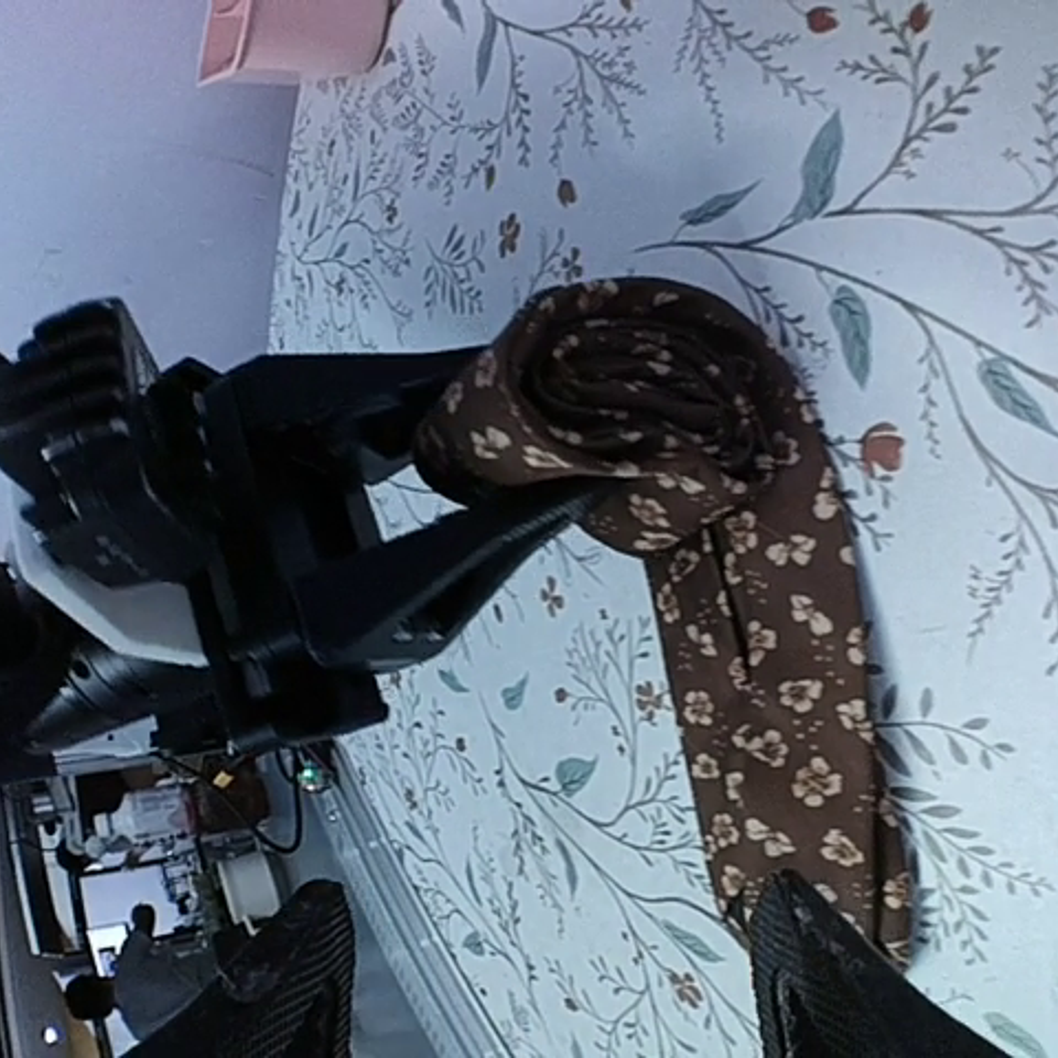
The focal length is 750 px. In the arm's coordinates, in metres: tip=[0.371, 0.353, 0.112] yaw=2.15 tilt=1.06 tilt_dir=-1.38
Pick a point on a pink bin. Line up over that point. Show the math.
Pink bin: pixel (276, 42)
Where the gripper would land: (932, 733)
Gap right in the picture ≈ -0.298 m
Gap up in the picture ≈ 0.287 m
Picture right, in the arm's axes = (cos(yaw), sin(yaw)) = (cos(2.15), sin(2.15)) = (-0.547, 0.837)
Picture up, in the arm's axes = (-sin(yaw), cos(yaw)) = (-0.837, -0.547)
Move = gap right × picture right + gap up × picture up = -0.298 × (-0.547, 0.837) + 0.287 × (-0.837, -0.547) = (-0.077, -0.406) m
Goal = tip + move = (0.371, 0.353) + (-0.077, -0.406) = (0.294, -0.053) m
Length of the move = √((-0.077)² + (-0.406)²) = 0.413 m
Lined up to begin with (within 0.02 m)? 0.413 ≥ 0.02, so no
